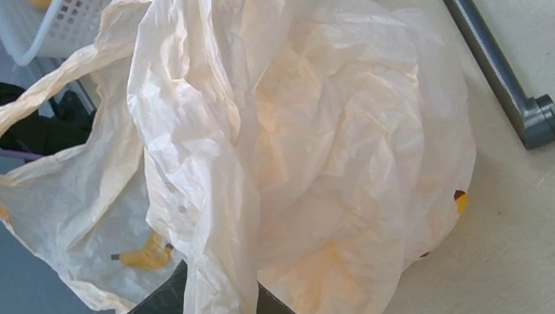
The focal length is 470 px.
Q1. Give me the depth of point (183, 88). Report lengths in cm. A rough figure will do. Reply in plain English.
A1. Depth: 11 cm.

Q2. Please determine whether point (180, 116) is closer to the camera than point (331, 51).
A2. yes

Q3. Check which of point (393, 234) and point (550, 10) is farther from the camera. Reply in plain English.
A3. point (550, 10)

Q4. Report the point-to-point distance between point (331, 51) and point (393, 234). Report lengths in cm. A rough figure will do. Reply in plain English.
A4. Estimated: 7 cm.

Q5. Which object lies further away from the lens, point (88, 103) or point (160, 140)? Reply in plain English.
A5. Point (88, 103), it's more distant.

